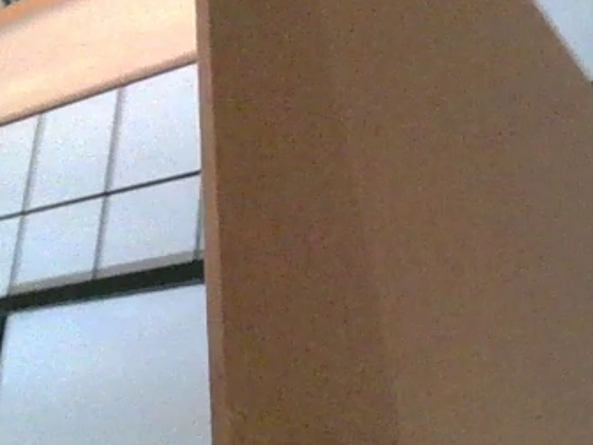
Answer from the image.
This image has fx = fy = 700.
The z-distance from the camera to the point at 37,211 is 0.605 m.
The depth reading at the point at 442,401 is 0.119 m.
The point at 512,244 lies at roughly 0.177 m from the camera.
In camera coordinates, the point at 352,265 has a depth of 0.110 m.
